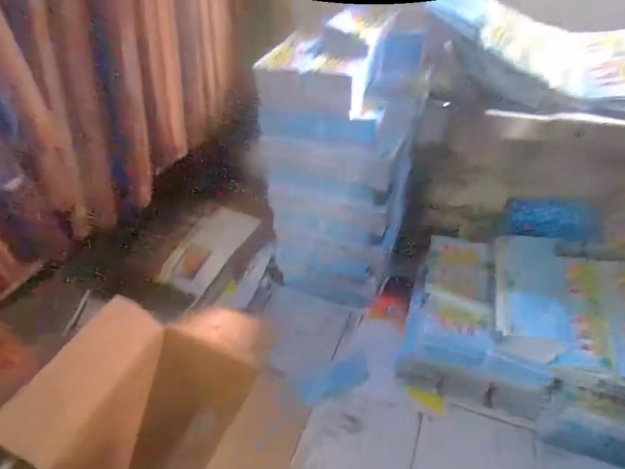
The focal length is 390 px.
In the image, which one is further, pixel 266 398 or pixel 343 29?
pixel 266 398

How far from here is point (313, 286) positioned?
1298 millimetres

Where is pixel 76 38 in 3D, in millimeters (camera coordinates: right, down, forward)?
(-392, -328, 696)

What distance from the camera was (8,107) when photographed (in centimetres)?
61.6

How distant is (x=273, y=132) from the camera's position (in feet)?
3.400

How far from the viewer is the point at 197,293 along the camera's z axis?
1.358 m

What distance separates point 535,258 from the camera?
103.9 centimetres

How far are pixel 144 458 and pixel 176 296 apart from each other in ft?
1.673

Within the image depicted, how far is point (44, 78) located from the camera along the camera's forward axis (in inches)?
25.95

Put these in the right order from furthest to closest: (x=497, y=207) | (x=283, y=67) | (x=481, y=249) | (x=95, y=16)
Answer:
(x=497, y=207) → (x=481, y=249) → (x=283, y=67) → (x=95, y=16)

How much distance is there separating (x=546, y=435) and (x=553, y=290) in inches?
14.65

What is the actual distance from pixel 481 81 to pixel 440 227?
90.2 cm

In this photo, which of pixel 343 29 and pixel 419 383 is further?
pixel 419 383

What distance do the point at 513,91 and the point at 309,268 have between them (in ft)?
2.830

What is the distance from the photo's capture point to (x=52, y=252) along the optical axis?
2.514ft

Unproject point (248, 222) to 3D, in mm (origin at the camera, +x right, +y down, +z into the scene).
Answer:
(-215, -41, 1393)

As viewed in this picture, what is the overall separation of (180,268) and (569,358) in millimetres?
1170

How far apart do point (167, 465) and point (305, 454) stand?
0.332 metres

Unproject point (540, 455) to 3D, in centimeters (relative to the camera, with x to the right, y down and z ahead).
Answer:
(59.4, 57.3, 96.4)

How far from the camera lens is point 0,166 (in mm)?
632

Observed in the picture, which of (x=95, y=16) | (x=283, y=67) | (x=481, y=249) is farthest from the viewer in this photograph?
(x=481, y=249)

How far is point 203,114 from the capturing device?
106.2 centimetres
